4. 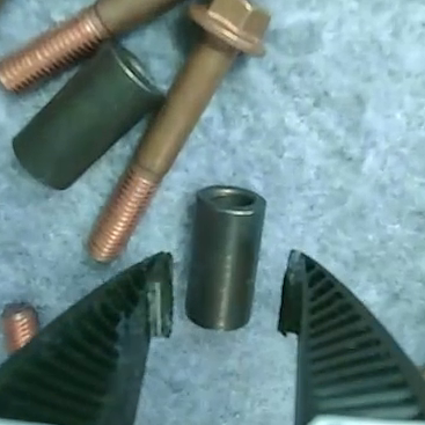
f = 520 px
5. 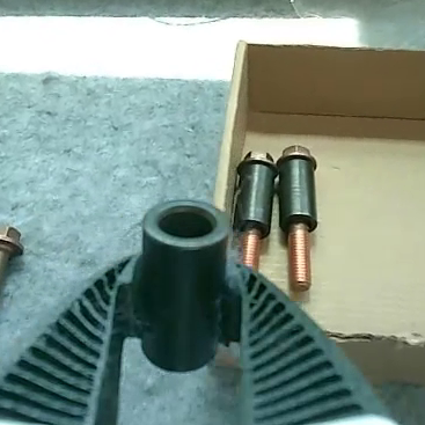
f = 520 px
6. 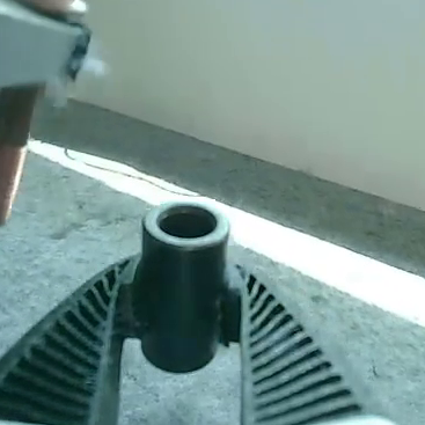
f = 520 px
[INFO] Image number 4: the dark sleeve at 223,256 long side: 3.7 cm
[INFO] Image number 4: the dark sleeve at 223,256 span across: 1.7 cm
